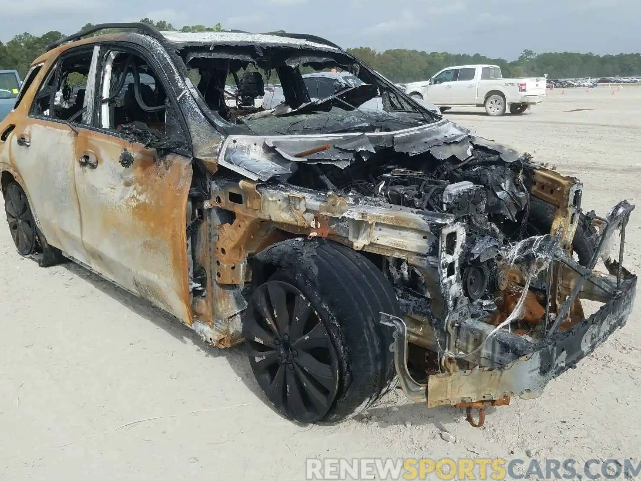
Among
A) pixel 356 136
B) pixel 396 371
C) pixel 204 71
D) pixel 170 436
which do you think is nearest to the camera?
pixel 396 371

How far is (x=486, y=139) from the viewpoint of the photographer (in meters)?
4.09

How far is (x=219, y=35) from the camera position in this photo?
407 cm

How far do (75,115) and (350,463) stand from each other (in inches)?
122

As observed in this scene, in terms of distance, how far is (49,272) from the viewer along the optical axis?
5.11 m

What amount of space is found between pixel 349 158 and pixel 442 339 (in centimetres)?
119

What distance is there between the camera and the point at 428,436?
9.31 feet

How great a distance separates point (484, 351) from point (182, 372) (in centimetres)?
188

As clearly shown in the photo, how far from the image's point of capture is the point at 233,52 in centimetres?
397

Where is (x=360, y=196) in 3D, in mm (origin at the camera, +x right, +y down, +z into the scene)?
(203, -221, 2879)

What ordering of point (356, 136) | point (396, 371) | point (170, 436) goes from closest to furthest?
point (396, 371) → point (170, 436) → point (356, 136)

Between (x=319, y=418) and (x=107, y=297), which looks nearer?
(x=319, y=418)

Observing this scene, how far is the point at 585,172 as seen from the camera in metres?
9.16

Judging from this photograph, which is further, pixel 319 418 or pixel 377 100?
pixel 377 100

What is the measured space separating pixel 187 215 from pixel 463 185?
1.54 m

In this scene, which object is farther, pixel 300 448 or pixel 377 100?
pixel 377 100

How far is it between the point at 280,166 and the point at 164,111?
3.91 ft

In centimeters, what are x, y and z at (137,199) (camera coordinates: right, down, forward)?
(-109, -24, 338)

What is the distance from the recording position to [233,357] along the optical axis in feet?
11.9

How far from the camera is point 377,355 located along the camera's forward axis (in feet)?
8.31

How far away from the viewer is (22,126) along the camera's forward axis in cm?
479

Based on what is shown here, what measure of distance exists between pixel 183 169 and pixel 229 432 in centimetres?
141

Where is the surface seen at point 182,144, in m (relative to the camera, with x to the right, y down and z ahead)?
(-0.77, -0.53, 3.17)
